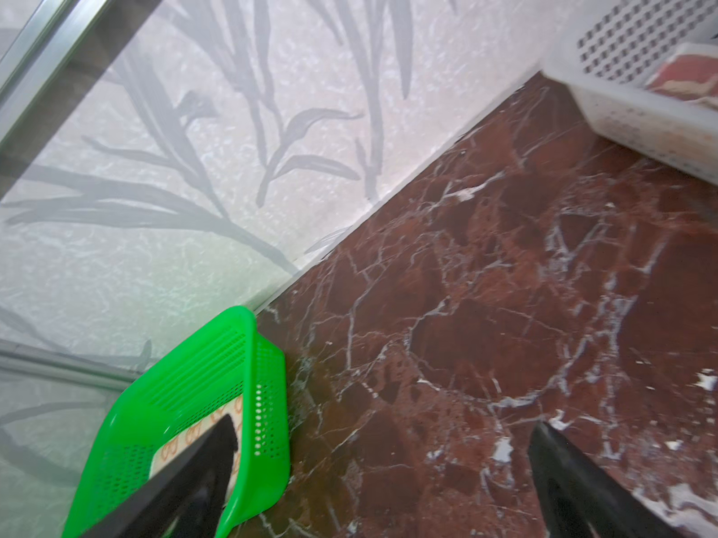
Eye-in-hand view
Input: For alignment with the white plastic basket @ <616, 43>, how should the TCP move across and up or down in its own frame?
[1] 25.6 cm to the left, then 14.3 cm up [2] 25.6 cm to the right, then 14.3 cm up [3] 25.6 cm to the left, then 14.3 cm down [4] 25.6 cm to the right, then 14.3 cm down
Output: [2]
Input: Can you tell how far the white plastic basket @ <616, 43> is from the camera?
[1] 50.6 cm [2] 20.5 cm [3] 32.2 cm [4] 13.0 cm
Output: [3]
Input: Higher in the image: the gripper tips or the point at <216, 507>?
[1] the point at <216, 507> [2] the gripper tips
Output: [2]
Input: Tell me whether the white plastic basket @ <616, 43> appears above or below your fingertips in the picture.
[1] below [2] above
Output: [2]
